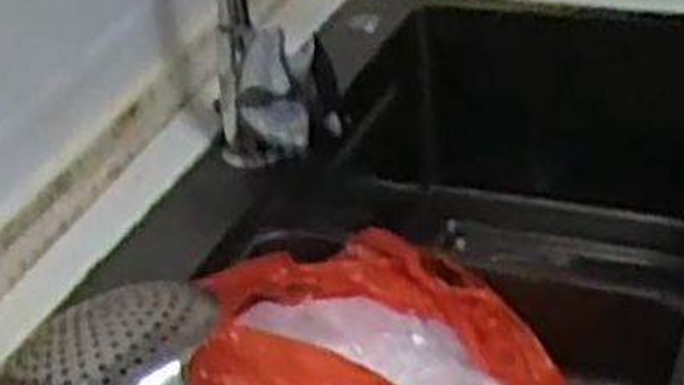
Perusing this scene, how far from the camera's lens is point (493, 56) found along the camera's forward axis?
1.140 m

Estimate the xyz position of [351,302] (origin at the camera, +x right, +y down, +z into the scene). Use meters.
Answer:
(0.007, 0.078, 0.810)

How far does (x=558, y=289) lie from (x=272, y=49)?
28.8 centimetres

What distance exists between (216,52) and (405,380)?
0.399 m

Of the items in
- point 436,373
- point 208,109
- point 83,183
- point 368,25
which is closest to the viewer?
point 436,373

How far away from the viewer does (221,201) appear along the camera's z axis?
91.2 centimetres

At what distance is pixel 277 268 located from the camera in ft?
2.704

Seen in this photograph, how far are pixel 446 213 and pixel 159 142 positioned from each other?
38.2cm

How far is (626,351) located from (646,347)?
0.046 feet

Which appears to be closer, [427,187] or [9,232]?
[9,232]

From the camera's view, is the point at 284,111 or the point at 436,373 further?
the point at 284,111

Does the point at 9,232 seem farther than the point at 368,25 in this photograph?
No

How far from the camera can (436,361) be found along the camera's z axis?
2.629ft

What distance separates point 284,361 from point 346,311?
13.0cm

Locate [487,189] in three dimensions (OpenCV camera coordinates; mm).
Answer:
(152, -3, 1218)

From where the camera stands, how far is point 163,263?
0.862 m

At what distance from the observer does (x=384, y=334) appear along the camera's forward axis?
0.804m

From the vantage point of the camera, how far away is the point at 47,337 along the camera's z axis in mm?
699

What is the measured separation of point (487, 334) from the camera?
818mm

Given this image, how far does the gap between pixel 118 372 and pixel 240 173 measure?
1.130 feet

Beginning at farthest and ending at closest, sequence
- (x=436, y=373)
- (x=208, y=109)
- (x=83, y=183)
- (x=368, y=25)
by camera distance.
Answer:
(x=368, y=25) > (x=208, y=109) > (x=83, y=183) > (x=436, y=373)

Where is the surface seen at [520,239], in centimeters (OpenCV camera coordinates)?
(18.1, 4.8, 118.8)

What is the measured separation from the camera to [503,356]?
820 mm
